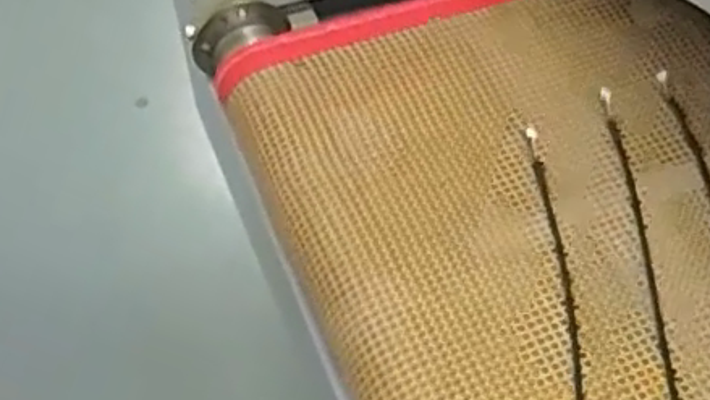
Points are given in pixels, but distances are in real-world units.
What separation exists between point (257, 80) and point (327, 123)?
5.0cm

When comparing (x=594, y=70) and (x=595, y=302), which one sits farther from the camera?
(x=594, y=70)

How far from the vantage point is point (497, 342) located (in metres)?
0.45

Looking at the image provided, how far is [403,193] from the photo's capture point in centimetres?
51.6

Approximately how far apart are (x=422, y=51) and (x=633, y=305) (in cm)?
20.6

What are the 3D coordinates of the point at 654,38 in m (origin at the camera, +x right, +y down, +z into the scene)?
(0.191, -0.103, 0.581)

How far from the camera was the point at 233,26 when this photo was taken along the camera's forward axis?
593mm

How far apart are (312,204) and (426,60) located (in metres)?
0.12

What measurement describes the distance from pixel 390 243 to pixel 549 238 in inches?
3.36

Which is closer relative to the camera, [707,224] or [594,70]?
[707,224]

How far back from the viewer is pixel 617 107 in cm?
54.7

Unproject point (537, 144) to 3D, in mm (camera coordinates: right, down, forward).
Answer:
(106, -31, 524)

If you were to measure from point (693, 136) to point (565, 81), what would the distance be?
0.271 ft

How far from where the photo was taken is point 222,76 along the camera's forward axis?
0.58 m

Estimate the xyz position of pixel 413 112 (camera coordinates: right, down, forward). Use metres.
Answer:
(0.035, -0.051, 0.545)

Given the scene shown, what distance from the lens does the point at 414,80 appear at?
558mm

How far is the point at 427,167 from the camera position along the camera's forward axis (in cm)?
52.3

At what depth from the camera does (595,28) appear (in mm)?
587

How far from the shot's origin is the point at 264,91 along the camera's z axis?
55.2cm

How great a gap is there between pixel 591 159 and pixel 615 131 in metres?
0.03

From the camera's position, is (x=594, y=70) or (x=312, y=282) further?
(x=594, y=70)
